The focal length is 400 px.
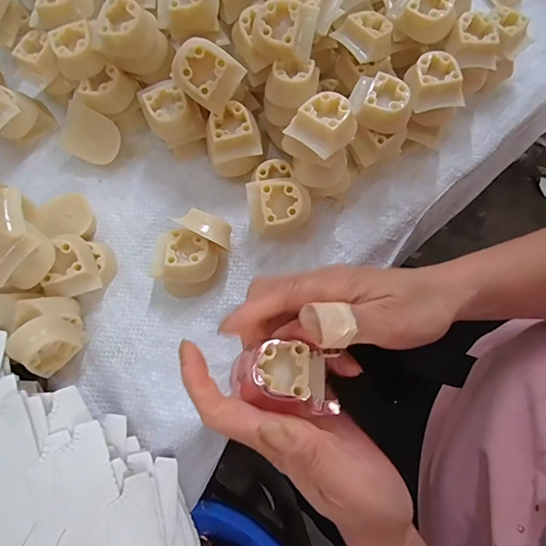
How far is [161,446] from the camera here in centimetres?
26.9

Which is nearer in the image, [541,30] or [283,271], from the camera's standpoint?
[283,271]

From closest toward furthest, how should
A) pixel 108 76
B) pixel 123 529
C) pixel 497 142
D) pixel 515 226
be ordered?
pixel 123 529, pixel 108 76, pixel 497 142, pixel 515 226

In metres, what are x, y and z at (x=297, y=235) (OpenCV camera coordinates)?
(0.020, -0.030, 0.322)

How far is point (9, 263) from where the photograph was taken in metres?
0.251

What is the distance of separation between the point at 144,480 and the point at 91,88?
29.1cm

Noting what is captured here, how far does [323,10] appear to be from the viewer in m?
0.301

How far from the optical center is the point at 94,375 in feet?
0.949

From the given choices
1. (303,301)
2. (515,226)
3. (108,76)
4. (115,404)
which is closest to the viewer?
(303,301)

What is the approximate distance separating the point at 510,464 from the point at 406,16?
0.319 m

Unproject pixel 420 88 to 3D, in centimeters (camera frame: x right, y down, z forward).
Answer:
(10.8, -13.5, 29.2)

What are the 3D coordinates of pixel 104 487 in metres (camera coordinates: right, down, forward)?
(-0.102, 0.130, 0.243)

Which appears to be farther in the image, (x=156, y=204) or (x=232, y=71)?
(x=156, y=204)

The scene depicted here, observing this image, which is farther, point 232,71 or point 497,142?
point 497,142

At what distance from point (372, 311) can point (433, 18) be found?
0.237 meters

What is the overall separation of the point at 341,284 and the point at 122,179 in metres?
0.221

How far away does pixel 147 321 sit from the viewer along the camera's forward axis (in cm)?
30.0

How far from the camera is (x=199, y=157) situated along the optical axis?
0.340 metres

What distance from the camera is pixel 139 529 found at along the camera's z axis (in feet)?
0.808

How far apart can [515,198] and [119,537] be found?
4.051ft

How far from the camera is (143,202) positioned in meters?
0.331

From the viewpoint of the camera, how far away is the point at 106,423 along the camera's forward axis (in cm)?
26.2

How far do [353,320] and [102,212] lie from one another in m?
0.235
